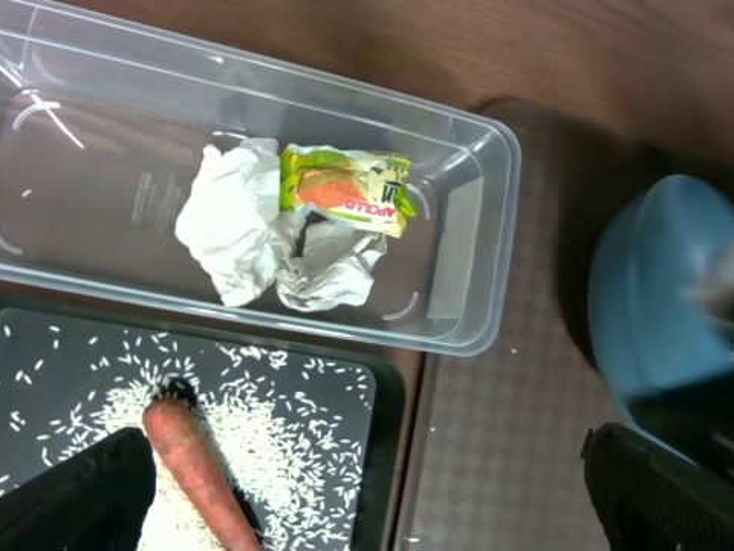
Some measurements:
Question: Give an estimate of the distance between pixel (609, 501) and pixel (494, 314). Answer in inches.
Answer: Approximately 7.1 in.

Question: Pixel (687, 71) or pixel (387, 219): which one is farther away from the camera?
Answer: Pixel (687, 71).

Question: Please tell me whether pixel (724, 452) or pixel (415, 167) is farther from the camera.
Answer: Pixel (415, 167).

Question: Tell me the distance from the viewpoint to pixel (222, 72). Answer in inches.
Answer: Approximately 10.5 in.

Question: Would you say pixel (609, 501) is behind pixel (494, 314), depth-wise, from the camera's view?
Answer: No.

